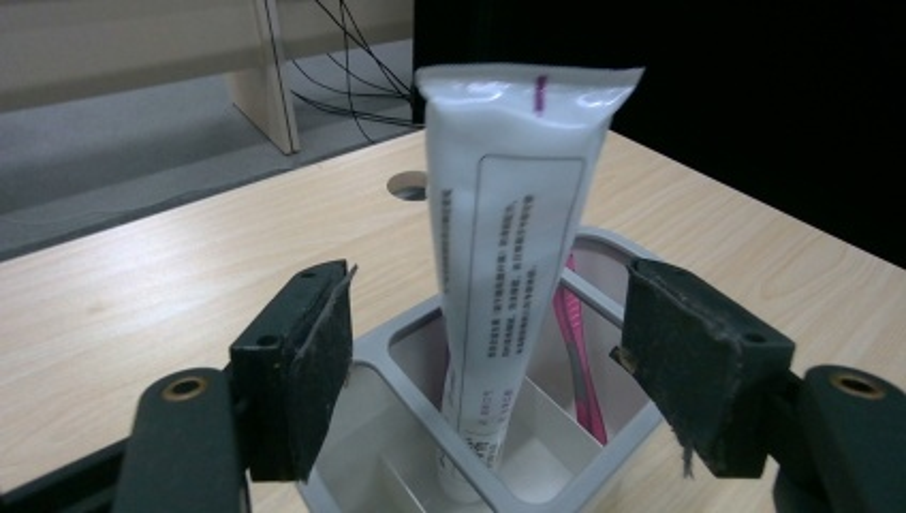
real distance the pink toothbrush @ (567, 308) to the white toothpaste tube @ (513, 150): 10.3 cm
